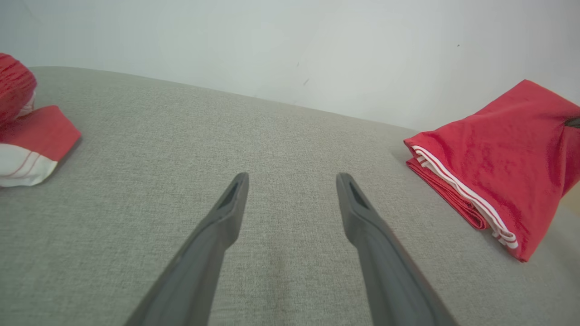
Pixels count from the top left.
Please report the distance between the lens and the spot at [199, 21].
0.448 m
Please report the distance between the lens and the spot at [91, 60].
0.450 m
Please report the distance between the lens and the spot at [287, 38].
0.496 m
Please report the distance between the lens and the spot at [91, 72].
0.308 m
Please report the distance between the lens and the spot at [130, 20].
0.423 m
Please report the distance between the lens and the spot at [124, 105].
0.253 m
